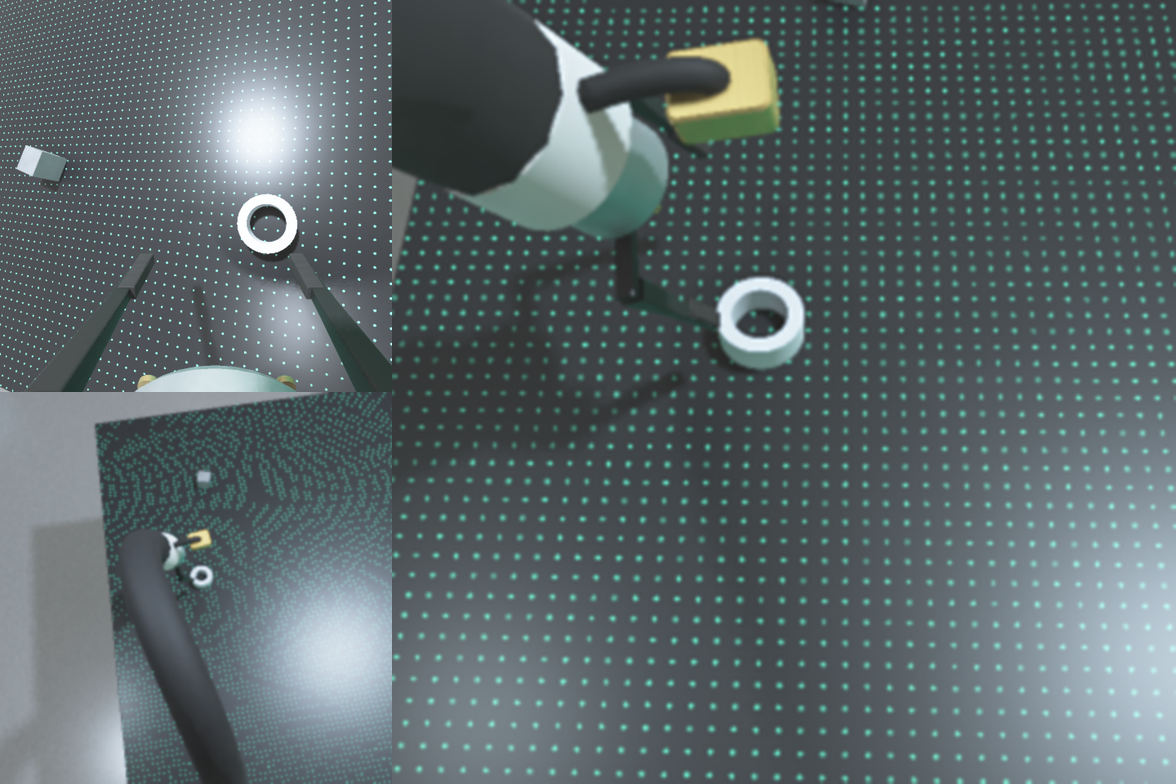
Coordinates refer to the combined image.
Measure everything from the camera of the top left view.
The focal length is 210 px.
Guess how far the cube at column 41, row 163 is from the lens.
Approximately 26.9 centimeters.
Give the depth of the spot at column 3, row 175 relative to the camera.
Approximately 33.7 centimeters.
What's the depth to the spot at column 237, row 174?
Approximately 20.1 centimeters.
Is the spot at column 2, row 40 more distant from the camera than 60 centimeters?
No.
